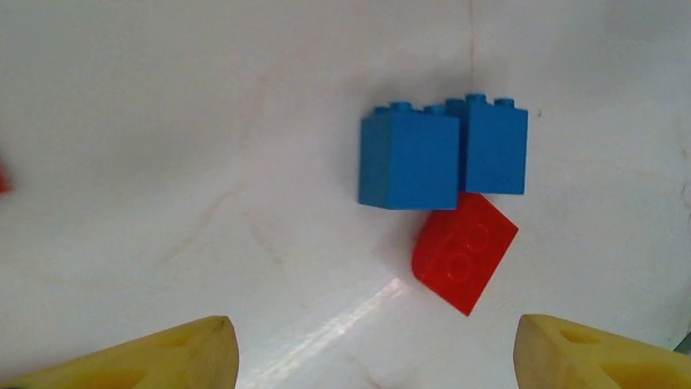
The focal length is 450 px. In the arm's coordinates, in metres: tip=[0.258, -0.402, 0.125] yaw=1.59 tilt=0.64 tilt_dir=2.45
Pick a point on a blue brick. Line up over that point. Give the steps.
Blue brick: pixel (409, 146)
Going straight down, the gripper lands at: (267, 262)
Offset right in the picture ~ 0.049 m
Offset up in the picture ~ 0.046 m
Picture right, in the arm's axes = (cos(yaw), sin(yaw)) = (cos(1.59), sin(1.59)) = (-0.019, 1.000)
Picture up, in the arm's axes = (-sin(yaw), cos(yaw)) = (-1.000, -0.019)
Move = offset right * picture right + offset up * picture up = 0.049 * (-0.019, 1.000) + 0.046 * (-1.000, -0.019) = (-0.047, 0.048) m
Goal = tip + move = (0.258, -0.402) + (-0.047, 0.048) = (0.211, -0.354) m
Length of the move = sqrt((-0.047)**2 + 0.048**2) = 0.067 m
Lined up before the move (within 0.02 m)? 0.067 >= 0.02, so no
